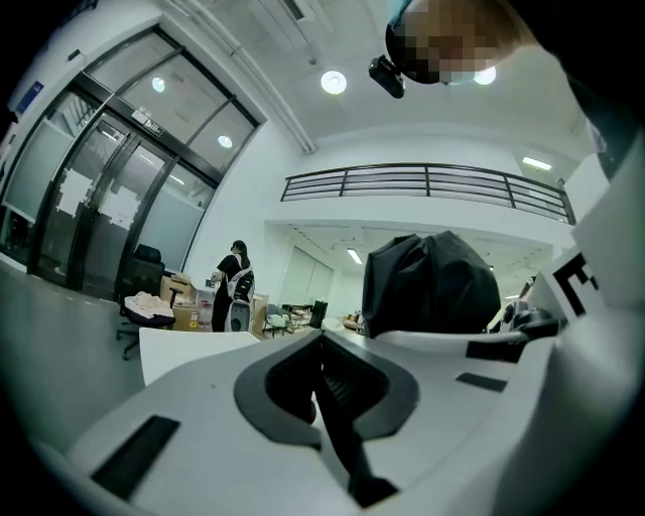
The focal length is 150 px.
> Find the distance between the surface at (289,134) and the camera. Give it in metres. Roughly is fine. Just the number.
3.36
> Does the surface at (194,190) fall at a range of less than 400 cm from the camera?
yes
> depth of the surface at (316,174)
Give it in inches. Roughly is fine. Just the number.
126
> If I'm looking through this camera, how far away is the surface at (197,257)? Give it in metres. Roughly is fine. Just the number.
2.14
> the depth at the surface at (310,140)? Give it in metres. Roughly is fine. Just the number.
3.42
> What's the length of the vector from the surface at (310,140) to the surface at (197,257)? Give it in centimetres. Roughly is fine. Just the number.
379
